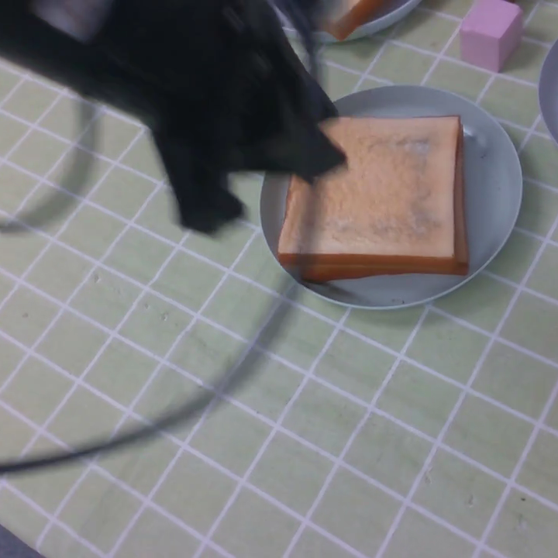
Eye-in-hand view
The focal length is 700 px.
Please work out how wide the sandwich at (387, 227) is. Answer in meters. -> 0.12 m
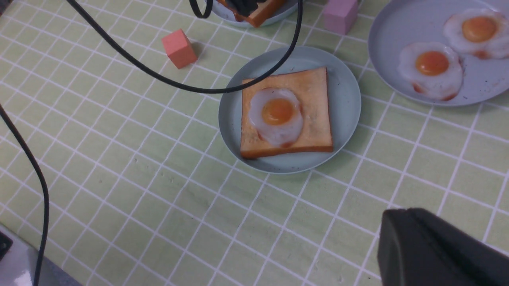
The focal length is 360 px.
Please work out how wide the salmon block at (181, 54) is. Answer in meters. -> 0.04 m
